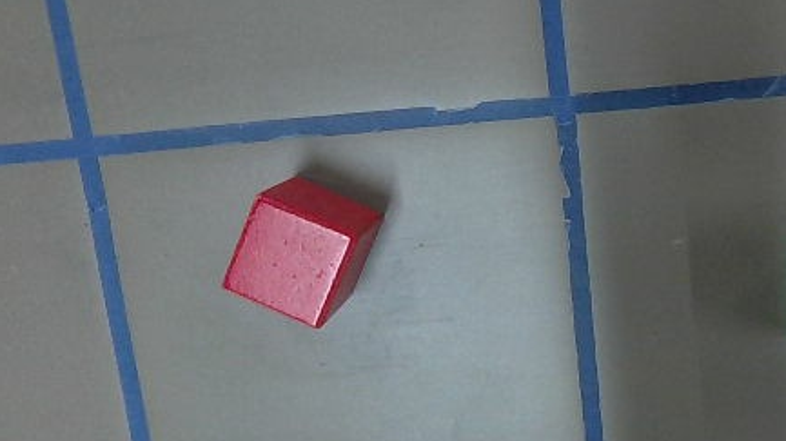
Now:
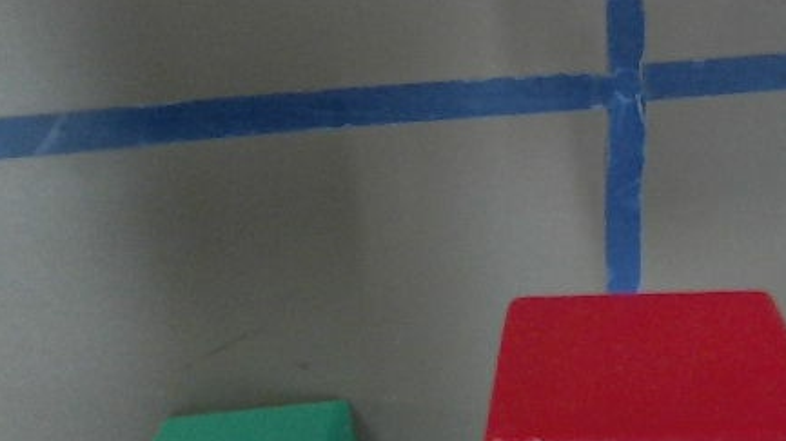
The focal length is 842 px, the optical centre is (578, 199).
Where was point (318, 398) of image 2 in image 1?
out of view
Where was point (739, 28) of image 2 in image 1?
out of view
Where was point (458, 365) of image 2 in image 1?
out of view
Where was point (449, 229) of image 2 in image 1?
out of view
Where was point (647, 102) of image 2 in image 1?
out of view
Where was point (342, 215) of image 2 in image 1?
out of view
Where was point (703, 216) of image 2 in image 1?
out of view
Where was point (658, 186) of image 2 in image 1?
out of view
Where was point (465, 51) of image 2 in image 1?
out of view
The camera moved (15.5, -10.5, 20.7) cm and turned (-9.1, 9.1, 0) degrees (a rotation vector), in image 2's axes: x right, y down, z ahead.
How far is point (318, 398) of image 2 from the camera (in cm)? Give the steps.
In image 1: out of view, so can't triangulate
Depth ≈ 23.2 cm
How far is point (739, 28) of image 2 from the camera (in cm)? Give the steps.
In image 1: out of view, so can't triangulate
Depth ≈ 21.6 cm
